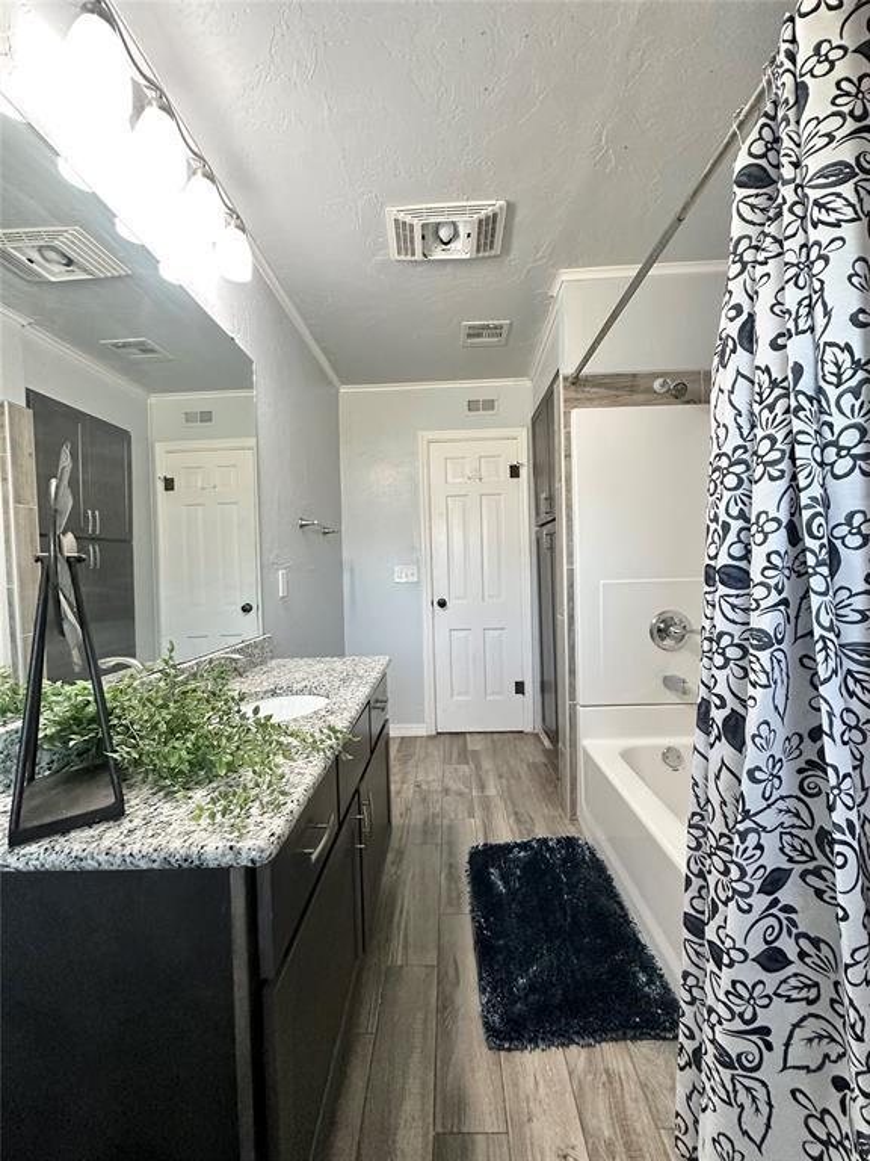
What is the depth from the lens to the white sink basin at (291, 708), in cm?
146.4
